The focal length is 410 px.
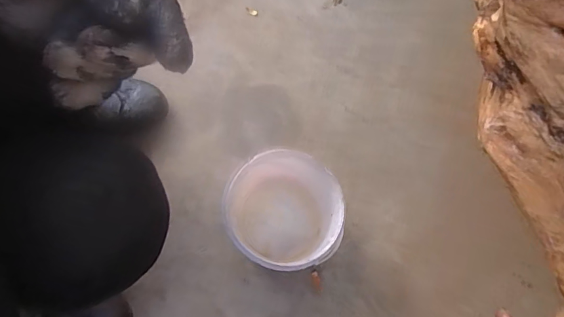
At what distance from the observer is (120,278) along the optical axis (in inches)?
14.18

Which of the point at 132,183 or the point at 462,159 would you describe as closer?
the point at 132,183

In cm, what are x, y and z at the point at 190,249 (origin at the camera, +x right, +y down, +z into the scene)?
(-14.3, 14.3, 64.9)

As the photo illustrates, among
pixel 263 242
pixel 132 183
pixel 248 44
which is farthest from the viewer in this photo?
pixel 248 44

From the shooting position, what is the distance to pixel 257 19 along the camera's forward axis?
2.613 feet

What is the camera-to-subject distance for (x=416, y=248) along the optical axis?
702 mm

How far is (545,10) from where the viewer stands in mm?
320

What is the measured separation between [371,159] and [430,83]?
0.188 meters

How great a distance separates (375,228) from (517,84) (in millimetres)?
376

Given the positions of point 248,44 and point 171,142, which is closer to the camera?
point 171,142

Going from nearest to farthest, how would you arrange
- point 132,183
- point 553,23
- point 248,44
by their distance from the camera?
point 553,23 → point 132,183 → point 248,44

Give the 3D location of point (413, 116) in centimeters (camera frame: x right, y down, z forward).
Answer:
(24.3, -7.8, 76.5)

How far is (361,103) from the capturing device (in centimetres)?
76.7

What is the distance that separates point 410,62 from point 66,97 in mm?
658

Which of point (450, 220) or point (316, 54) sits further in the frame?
point (316, 54)

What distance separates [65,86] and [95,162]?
12.1 centimetres

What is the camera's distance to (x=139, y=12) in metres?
0.259

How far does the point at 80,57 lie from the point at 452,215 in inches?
25.12

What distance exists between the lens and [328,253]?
0.555 metres

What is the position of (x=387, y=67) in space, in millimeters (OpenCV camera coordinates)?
(201, -172, 787)

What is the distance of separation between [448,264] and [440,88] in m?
0.317

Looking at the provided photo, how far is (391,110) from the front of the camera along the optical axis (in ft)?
2.513

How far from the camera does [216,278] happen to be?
67.9 cm
